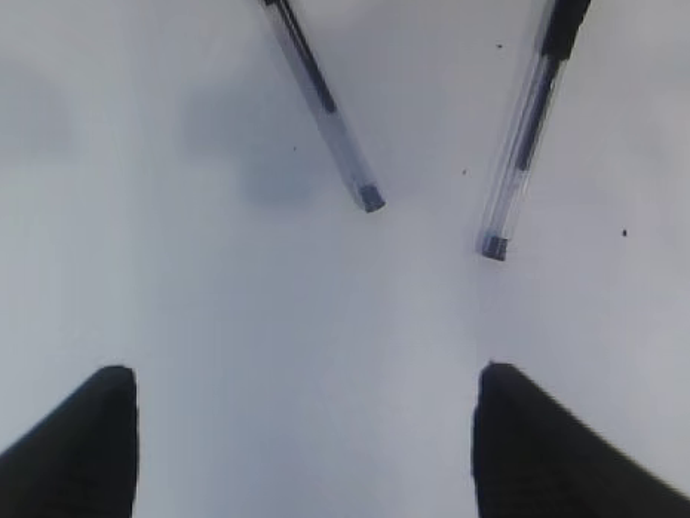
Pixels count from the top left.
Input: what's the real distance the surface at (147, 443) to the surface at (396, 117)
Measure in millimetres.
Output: 151 millimetres
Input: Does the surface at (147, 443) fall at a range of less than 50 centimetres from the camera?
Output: yes
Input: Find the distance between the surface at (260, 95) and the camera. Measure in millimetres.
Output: 260 millimetres
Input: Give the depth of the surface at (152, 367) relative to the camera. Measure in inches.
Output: 10.2 inches
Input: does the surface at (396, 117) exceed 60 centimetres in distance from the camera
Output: no
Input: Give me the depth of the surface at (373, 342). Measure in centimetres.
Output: 28.4 centimetres
